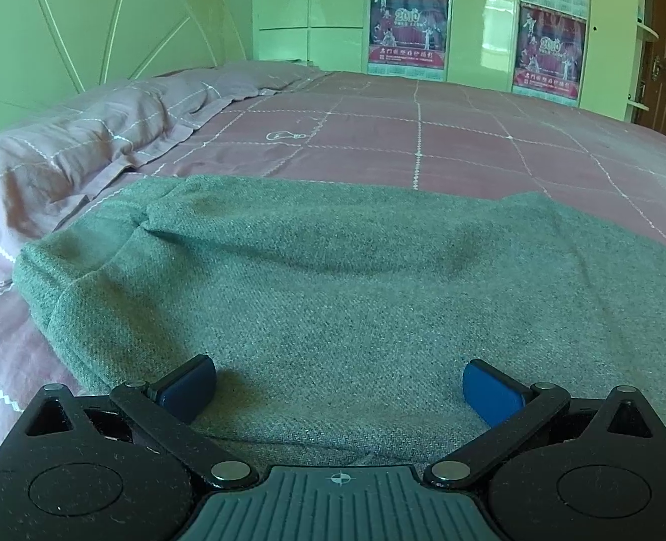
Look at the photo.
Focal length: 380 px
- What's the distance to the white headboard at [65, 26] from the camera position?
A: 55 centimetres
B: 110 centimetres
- A
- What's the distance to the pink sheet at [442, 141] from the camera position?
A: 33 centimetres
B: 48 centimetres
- B
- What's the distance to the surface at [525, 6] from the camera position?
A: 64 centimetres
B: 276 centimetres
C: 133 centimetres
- C
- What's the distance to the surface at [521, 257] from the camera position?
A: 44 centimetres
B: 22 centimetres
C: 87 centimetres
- B
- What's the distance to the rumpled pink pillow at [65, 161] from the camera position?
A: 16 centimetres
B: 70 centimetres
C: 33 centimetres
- C
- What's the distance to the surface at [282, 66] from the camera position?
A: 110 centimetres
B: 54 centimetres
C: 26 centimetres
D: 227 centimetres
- A
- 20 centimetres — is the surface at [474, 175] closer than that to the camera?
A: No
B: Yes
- A
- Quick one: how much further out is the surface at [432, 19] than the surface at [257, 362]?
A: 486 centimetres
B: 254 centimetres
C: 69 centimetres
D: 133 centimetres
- D
